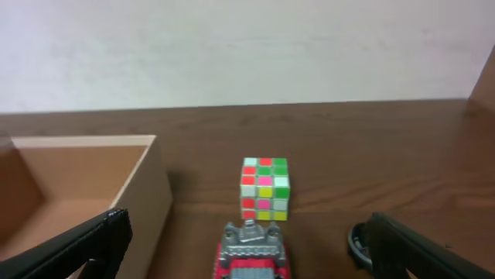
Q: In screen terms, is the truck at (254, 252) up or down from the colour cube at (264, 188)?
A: Down
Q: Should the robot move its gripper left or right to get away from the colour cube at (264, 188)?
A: Left
